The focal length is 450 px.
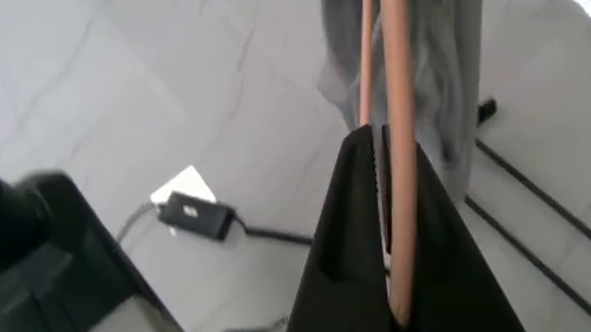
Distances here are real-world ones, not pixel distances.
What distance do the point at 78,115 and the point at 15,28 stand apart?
2.276ft

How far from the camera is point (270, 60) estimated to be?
1.560 metres

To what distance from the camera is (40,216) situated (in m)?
0.496

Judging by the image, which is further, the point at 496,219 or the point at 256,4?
the point at 256,4

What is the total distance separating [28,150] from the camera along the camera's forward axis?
5.448 feet

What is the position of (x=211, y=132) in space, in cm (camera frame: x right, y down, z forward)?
(-27.1, -11.4, 148.5)

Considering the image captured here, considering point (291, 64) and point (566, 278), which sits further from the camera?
point (291, 64)

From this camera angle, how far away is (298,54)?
5.028 feet

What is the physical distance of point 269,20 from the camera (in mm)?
1648

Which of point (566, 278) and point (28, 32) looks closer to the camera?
point (566, 278)

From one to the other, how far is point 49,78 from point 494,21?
166.0 centimetres

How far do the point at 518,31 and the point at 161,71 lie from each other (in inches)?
48.79

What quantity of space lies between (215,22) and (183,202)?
0.762 m

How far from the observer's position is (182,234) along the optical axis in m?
1.338

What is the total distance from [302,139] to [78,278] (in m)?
0.960

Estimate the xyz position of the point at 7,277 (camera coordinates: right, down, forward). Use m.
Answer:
(-0.287, 0.111, 0.475)

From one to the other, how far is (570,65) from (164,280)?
1316 mm

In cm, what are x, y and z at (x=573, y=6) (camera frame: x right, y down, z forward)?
(86.7, -50.0, 128.5)

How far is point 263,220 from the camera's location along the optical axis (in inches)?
50.66

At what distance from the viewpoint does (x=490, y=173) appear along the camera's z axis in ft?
3.779

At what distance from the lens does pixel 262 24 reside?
164.9 centimetres

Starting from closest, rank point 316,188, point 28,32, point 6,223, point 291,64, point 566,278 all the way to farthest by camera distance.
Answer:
point 6,223, point 566,278, point 316,188, point 291,64, point 28,32

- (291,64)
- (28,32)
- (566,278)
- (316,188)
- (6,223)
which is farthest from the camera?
(28,32)
